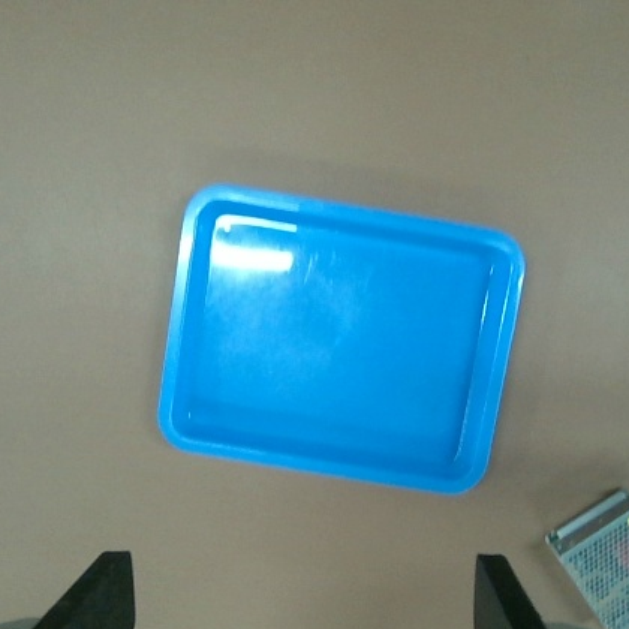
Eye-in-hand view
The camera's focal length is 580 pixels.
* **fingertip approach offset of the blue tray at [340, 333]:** 442 mm.
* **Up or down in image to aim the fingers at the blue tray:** Up.
